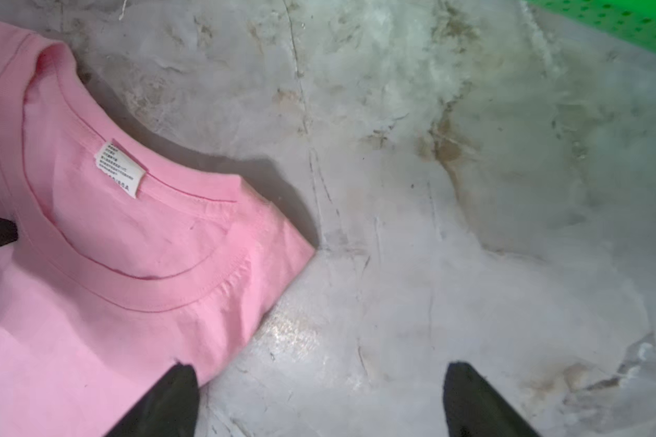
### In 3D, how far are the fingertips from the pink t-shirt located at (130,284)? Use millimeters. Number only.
167

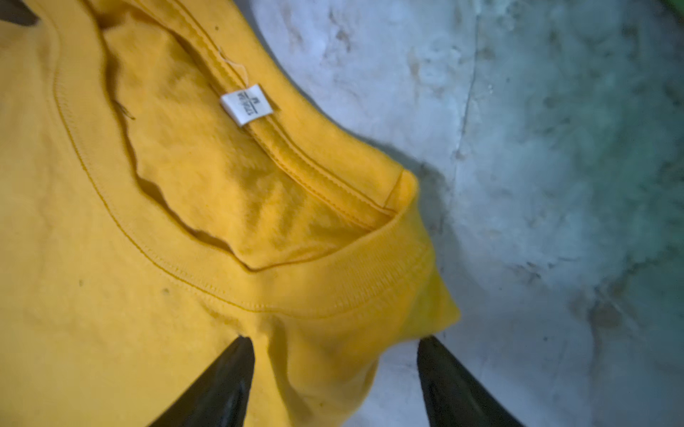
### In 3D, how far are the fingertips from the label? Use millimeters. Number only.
101

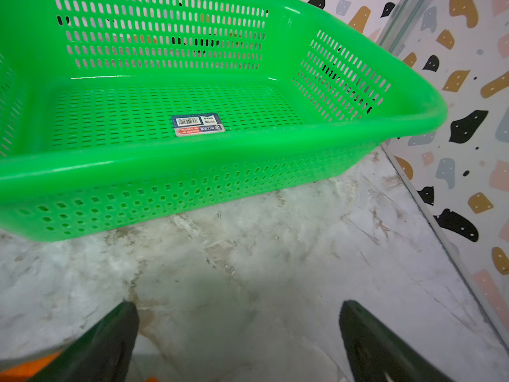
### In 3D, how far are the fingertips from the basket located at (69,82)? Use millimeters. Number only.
300

